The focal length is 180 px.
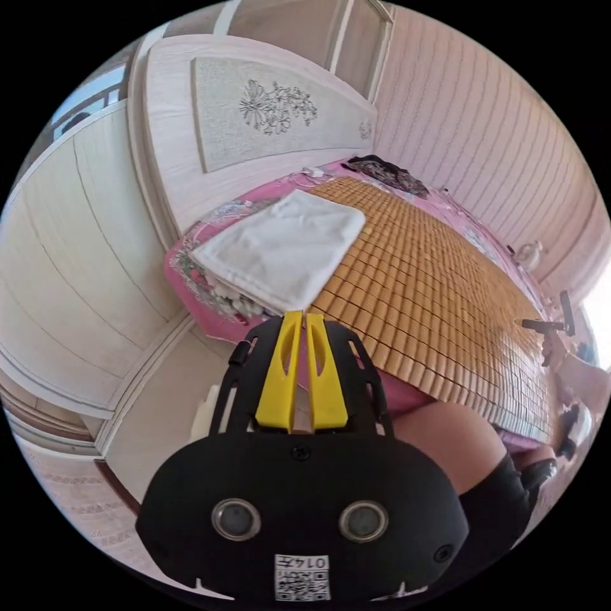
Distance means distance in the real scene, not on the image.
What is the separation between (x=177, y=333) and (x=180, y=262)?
25.81 inches

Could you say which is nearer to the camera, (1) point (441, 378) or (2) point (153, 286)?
(1) point (441, 378)

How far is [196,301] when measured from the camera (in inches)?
20.15

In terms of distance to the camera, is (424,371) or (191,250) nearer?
(424,371)

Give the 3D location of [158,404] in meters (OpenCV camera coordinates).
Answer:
(-0.801, 0.506, 0.688)

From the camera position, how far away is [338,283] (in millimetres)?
403

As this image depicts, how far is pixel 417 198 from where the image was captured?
0.987m

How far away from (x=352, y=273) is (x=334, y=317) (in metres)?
0.140

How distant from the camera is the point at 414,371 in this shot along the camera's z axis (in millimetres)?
314

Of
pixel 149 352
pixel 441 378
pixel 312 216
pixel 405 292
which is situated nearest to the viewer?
pixel 441 378

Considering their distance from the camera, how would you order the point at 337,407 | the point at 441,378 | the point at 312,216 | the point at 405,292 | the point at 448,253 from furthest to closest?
1. the point at 448,253
2. the point at 312,216
3. the point at 405,292
4. the point at 441,378
5. the point at 337,407

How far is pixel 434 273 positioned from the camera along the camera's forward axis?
1.623 ft

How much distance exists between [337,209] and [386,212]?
0.995ft

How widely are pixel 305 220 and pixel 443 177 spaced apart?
7.706 feet

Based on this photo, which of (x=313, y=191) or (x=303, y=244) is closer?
(x=303, y=244)

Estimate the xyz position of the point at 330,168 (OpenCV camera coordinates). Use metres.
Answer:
(0.156, -0.934, 0.953)

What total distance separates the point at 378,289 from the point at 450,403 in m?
0.317

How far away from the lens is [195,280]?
430mm

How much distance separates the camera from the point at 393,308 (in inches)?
15.31

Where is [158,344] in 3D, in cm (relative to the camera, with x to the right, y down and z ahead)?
(-84.8, 18.9, 80.3)

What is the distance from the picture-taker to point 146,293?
2.041ft

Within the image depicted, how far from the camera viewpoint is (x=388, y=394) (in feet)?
1.064

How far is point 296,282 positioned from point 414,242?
1.742ft
